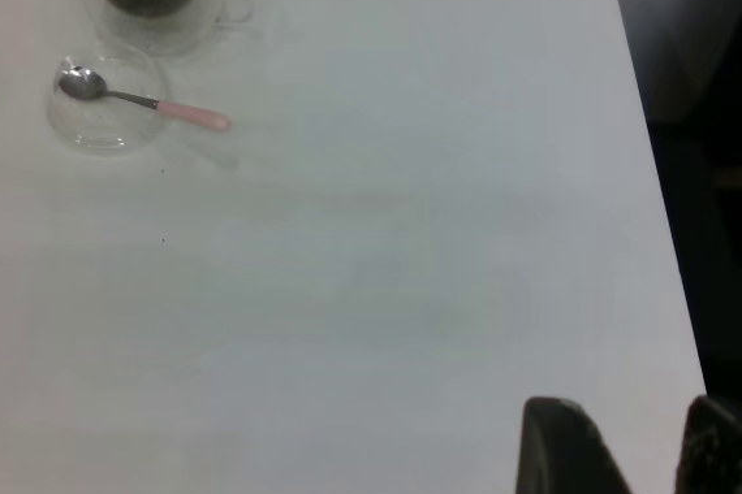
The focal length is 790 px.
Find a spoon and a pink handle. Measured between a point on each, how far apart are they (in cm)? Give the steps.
Spoon: at (81, 83), depth ~ 56.2 cm
Pink handle: at (205, 118), depth ~ 55.5 cm
Gap across the image ~ 9.1 cm
Depth gap = 56.2 - 55.5 = 0.7 cm
Total distance = sqrt(gap across the image**2 + depth gap**2) = sqrt(9.1**2 + 0.7**2) = 9.1 cm
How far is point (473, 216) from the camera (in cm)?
53.0
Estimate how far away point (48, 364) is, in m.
0.470
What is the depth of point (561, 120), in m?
0.570
